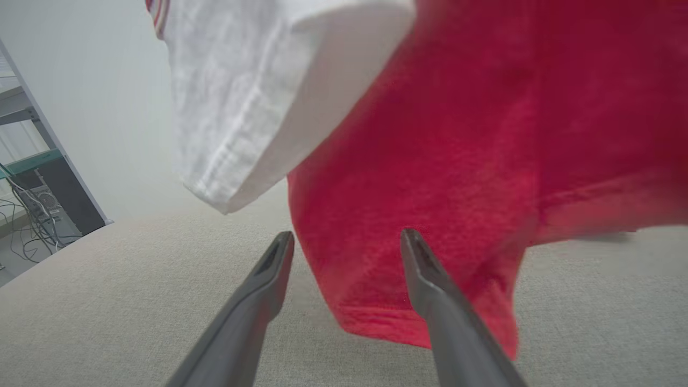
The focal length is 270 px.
What's the range from the camera to the surface at [101, 202]?
Options: 96 cm | 145 cm
Answer:
96 cm
Could you check which is nearer to the camera, the table at [123, 290] or the surface at [198, 223]?
Options: the table at [123, 290] | the surface at [198, 223]
Answer:
the table at [123, 290]
Is the surface at [431, 273] further back in the scene than the surface at [156, 162]?
Options: No | Yes
Answer:
No
